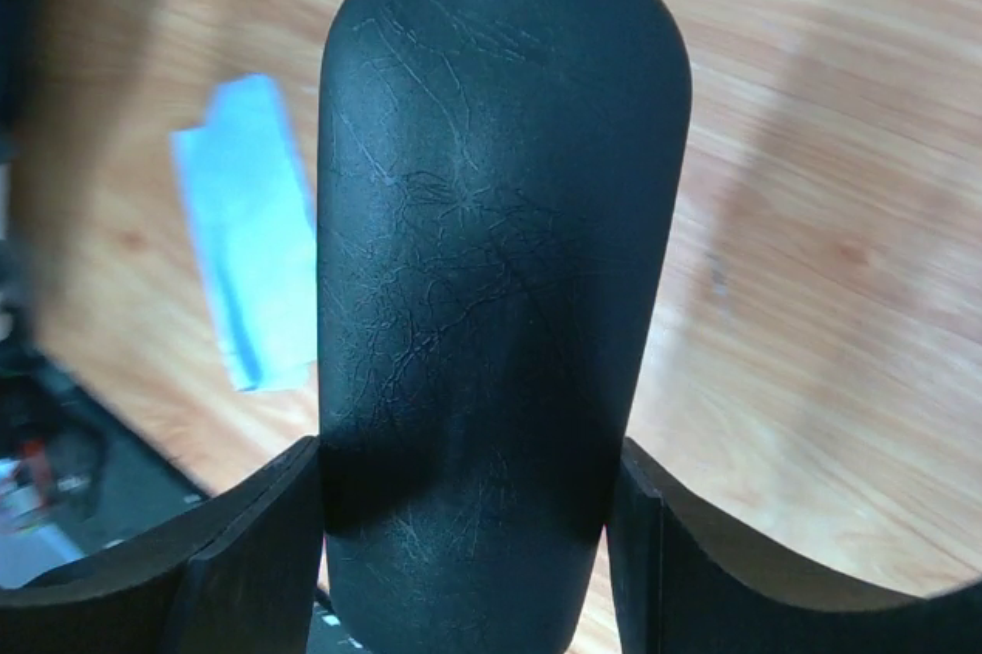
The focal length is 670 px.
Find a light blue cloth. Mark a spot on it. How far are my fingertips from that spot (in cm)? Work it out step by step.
Where the fingertips would meet: pixel (469, 450), depth ~ 14.9 cm
Light blue cloth: pixel (235, 153), depth ~ 33.0 cm
Ahead = object depth - fingertip depth = 33.0 - 14.9 = 18.1 cm
Right of the fingertips ~ -12.4 cm
Down from the fingertips ~ -12.4 cm
Distance = sqrt(ahead**2 + right**2 + down**2) = sqrt(18.1**2 + (-12.4)**2 + (-12.4)**2) = 25.2 cm
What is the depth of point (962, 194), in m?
0.191
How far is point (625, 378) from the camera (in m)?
0.120
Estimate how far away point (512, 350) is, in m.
0.109
